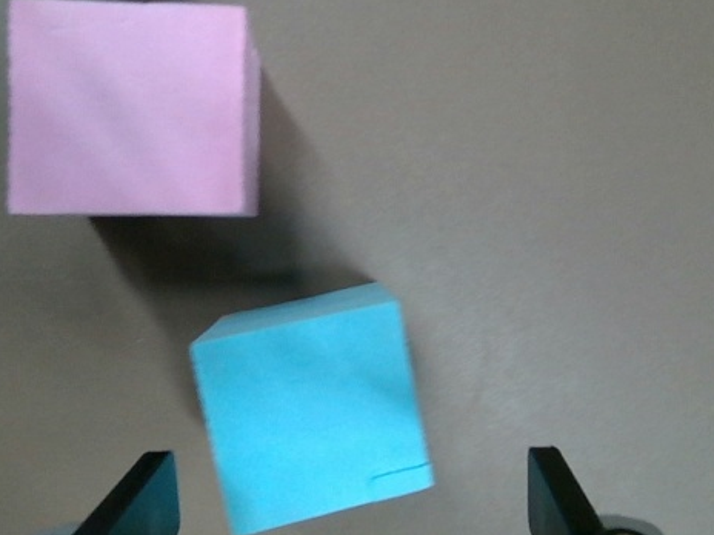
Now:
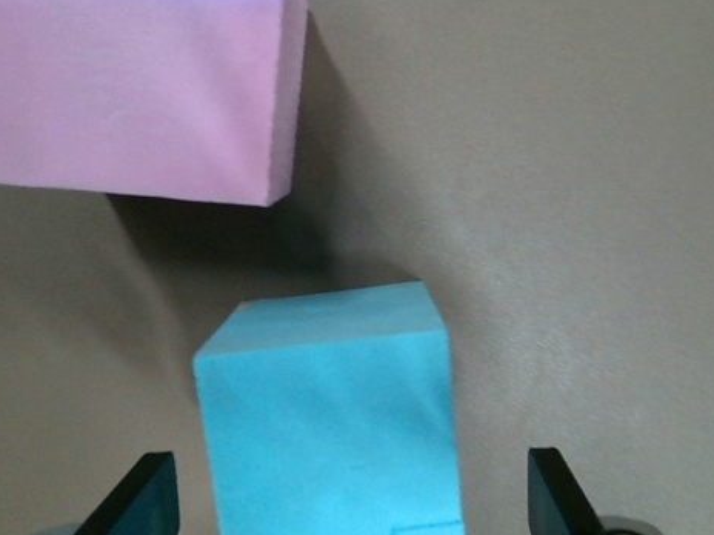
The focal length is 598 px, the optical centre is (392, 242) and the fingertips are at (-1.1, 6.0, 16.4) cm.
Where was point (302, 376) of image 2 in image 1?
[283, 350]
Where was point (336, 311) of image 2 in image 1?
[306, 306]
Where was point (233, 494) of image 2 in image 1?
[231, 461]
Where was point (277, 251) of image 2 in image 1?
[250, 269]
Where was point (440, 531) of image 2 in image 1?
[410, 474]
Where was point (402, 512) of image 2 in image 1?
[376, 461]
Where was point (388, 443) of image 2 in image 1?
[359, 402]
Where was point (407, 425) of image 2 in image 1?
[373, 384]
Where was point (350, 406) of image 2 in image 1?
[325, 373]
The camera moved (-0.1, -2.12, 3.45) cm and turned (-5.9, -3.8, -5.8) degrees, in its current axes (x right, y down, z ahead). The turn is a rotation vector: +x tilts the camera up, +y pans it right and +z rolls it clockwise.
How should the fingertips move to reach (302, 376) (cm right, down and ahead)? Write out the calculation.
Same point in image 1: (283, 350)
Lens distortion: small
Corrected for the turn = (283, 350) rotated by (5.9, 3.8, 5.8) degrees = (318, 277)
Disparity in y = 277 - 376 = -99 px
Pixels from centre = 277 - 242 = 35 px
Depth = (focal length * move down - pixels from centre * move ahead) / disparity = (598 * (-2.12) - 35 * 3.45) / (-99) = (-1267.76 - 120.75) / (-99) = -1388.51 / (-99) = 14.0 cm
Right of the camera = (x - centre x) * depth / focal length = (302 - 392) * 14.0 / 598 = -2.1 cm
Down from the camera = (y - centre y) * depth / focal length = (376 - 242) * 14.0 / 598 = 3.1 cm
Offset = (right, down, depth) - fingertips = (-2.1, 3.1, 14.0) - (-1.1, 6.0, 16.4) = (-1.0, -2.9, -2.4) cm
Between the fingers? no
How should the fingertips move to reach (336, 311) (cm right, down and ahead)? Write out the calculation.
Same point in image 1: (306, 306)
Lens distortion: small
Corrected for the turn = (306, 306) rotated by (5.9, 3.8, 5.8) degrees = (344, 237)
Disparity in y = 237 - 311 = -74 px
Pixels from centre = 237 - 242 = -5 px
Depth = (focal length * move down - pixels from centre * move ahead) / disparity = (598 * (-2.12) - (-5) * 3.45) / (-74) = (-1267.76 - (-17.25)) / (-74) = -1250.51 / (-74) = 16.9 cm
Right of the camera = (x - centre x) * depth / focal length = (336 - 392) * 16.9 / 598 = -1.6 cm
Down from the camera = (y - centre y) * depth / focal length = (311 - 242) * 16.9 / 598 = 1.9 cm
Offset = (right, down, depth) - fingertips = (-1.6, 1.9, 16.9) - (-1.1, 6.0, 16.4) = (-0.5, -4.1, 0.5) cm
Between the fingers? no
